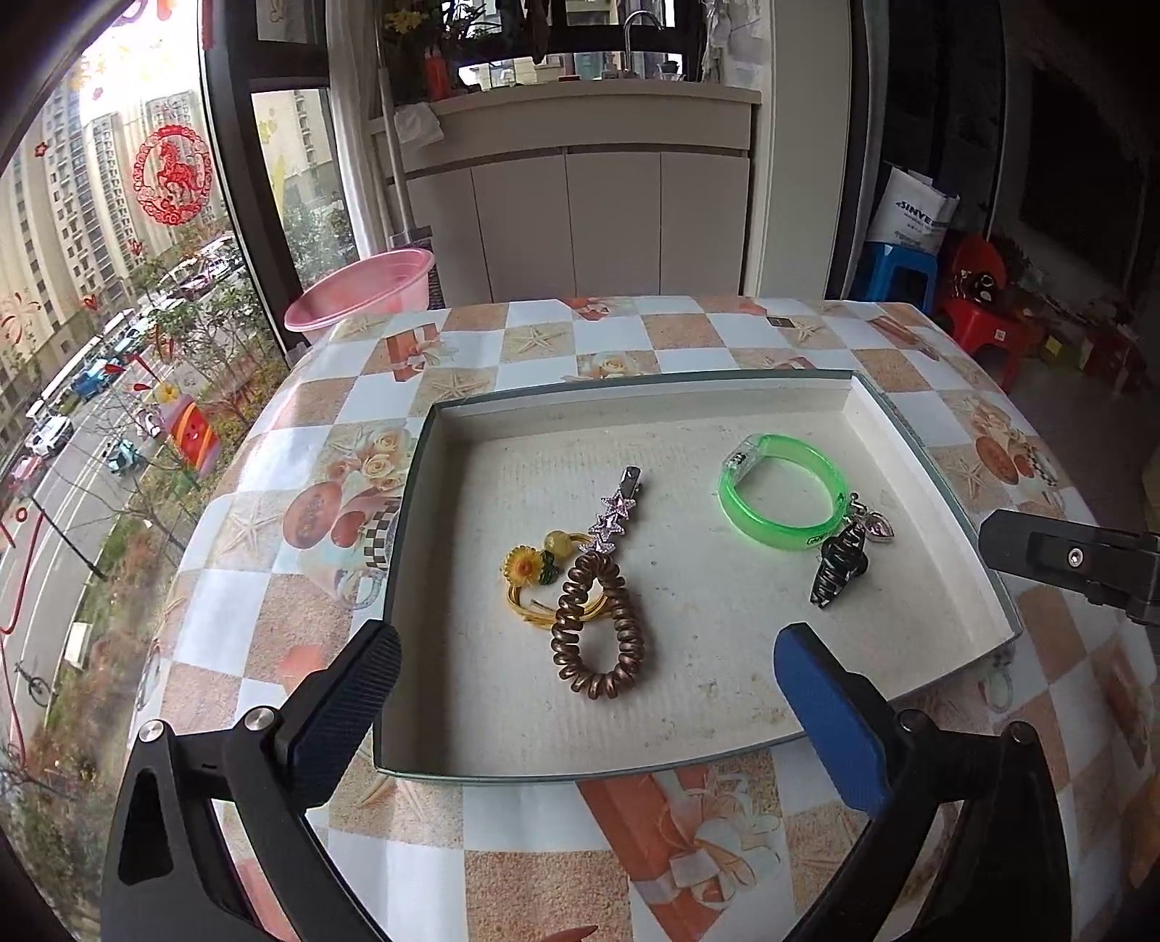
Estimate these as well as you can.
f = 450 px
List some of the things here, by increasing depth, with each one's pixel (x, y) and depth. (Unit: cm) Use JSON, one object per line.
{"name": "shallow white box", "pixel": [478, 695], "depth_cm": 17.5}
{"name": "brown coiled hair tie", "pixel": [591, 566], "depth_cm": 19.3}
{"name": "yellow flower hair tie", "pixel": [523, 566], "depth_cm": 20.2}
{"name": "pink star hair clip", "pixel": [618, 506], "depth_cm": 22.5}
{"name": "green plastic bracelet", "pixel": [755, 448], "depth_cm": 24.5}
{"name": "pink plastic basin", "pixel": [395, 281], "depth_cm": 99.1}
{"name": "blue plastic stool", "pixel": [885, 259], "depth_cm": 114.5}

